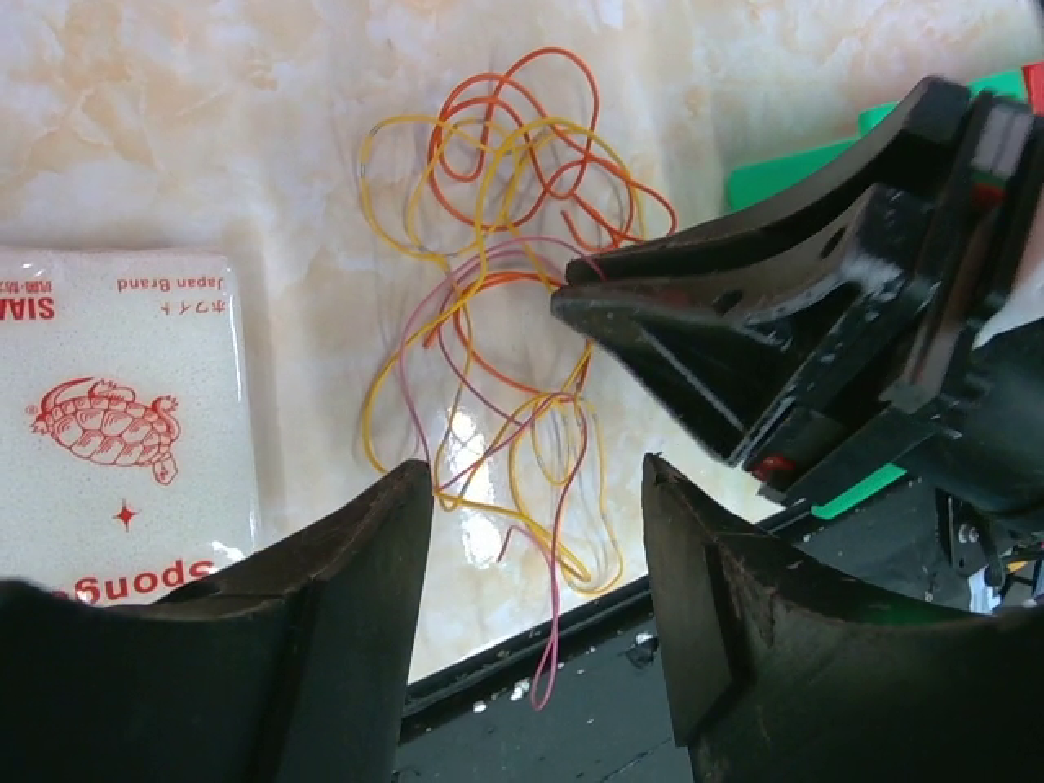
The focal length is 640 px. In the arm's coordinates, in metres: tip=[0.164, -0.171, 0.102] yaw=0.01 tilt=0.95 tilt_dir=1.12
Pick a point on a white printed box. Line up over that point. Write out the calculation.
White printed box: at (128, 477)
Where the gripper would land: (402, 434)
Error right in the image ≈ -0.084 m
Error up in the image ≈ -0.003 m
Image right, in the arm's axes = (cos(yaw), sin(yaw)) = (cos(0.01), sin(0.01)) = (1.000, 0.010)
Image up, in the arm's axes = (-sin(yaw), cos(yaw)) = (-0.010, 1.000)
Move = error right * image right + error up * image up = -0.084 * (1.000, 0.010) + (-0.003) * (-0.010, 1.000) = (-0.084, -0.004) m
Target = tip + move = (0.164, -0.171) + (-0.084, -0.004) = (0.080, -0.175) m
Length of the move = sqrt((-0.084)^2 + (-0.004)^2) = 0.084 m
Lined up before the move (within 0.02 m)? 0.084 >= 0.02, so no
